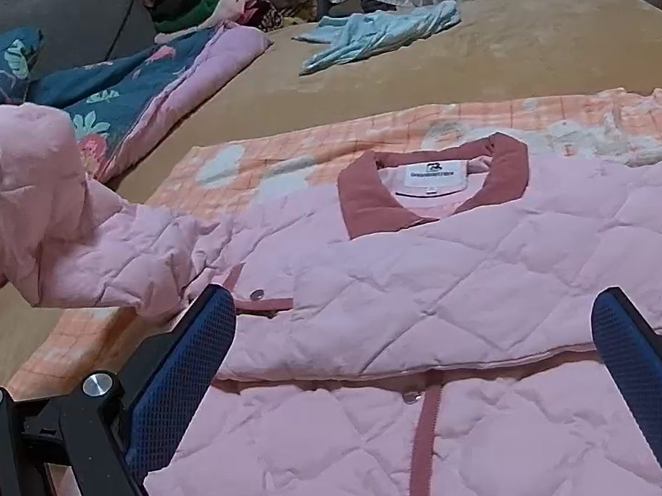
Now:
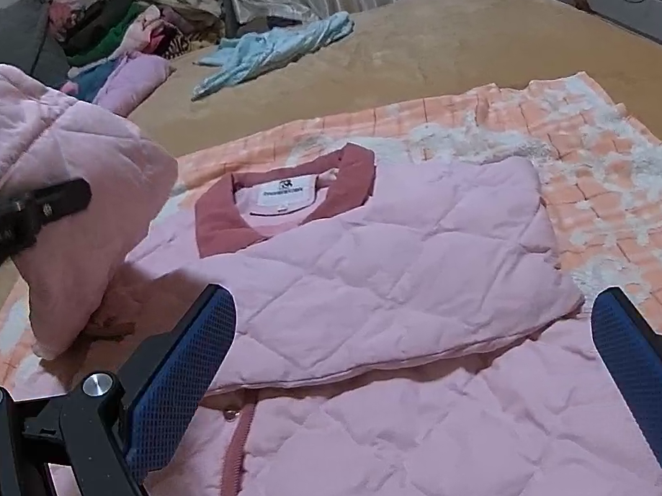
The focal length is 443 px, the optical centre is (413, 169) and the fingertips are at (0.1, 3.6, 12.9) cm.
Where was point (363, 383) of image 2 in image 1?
[554, 365]
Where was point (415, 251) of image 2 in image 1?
[594, 242]
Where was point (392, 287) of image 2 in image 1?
[576, 275]
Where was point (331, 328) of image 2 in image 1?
[526, 311]
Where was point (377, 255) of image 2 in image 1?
[561, 243]
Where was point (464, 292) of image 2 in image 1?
[648, 282]
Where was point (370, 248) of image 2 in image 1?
[551, 235]
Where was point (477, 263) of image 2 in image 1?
[655, 257]
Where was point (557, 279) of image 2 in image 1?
out of view
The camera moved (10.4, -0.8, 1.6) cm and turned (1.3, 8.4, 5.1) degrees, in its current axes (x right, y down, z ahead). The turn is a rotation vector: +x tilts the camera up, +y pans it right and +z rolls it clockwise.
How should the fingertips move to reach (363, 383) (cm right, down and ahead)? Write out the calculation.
Same point in image 1: (554, 365)
Lens distortion: too large to triangulate
Estimated depth ~ 27.9 cm
Right of the camera ~ -3.4 cm
Down from the camera ~ 14.8 cm
From the fingertips = (right, down, depth) - fingertips = (-3.4, 14.8, 27.9) - (0.1, 3.6, 12.9) = (-3.5, 11.2, 15.0) cm
Between the fingers? no
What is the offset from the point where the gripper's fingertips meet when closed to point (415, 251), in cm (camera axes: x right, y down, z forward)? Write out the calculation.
Same point in image 1: (594, 242)
Lens distortion: too large to triangulate
Estimated depth ~ 34.8 cm
Right of the camera ~ 0.1 cm
Down from the camera ~ 6.6 cm
From the fingertips = (right, down, depth) - fingertips = (0.1, 6.6, 34.8) - (0.1, 3.6, 12.9) = (0.0, 3.0, 21.9) cm
Between the fingers? no
